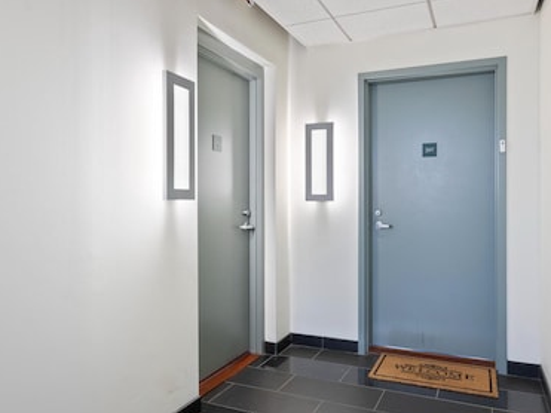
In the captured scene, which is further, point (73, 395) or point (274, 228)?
point (274, 228)

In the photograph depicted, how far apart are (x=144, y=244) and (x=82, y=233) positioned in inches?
15.9

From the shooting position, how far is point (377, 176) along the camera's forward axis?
11.9ft

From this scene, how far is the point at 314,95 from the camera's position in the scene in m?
3.74

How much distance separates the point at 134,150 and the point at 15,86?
65 cm

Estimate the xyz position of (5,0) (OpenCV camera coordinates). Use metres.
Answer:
(-0.97, -0.74, 1.56)

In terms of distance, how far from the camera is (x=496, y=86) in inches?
124

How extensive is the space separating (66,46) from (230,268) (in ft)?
6.40

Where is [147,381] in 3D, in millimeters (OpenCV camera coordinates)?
(-657, 902, 2229)

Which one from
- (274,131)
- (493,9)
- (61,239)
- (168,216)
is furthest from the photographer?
(274,131)

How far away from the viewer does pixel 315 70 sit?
147 inches

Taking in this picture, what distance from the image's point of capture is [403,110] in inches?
139

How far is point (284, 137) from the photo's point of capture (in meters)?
3.74

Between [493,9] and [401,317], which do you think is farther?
[401,317]

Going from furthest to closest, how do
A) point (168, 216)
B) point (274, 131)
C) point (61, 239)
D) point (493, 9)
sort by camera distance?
point (274, 131) → point (493, 9) → point (168, 216) → point (61, 239)

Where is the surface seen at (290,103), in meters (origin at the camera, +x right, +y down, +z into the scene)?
(0.14, -0.92, 3.82)

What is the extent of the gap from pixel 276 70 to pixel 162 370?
2.44m

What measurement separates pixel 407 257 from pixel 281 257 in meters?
1.05

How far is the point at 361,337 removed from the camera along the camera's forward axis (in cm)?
358

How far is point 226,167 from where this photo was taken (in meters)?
3.23

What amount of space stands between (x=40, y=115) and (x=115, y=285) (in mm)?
827

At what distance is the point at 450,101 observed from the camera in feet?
11.1
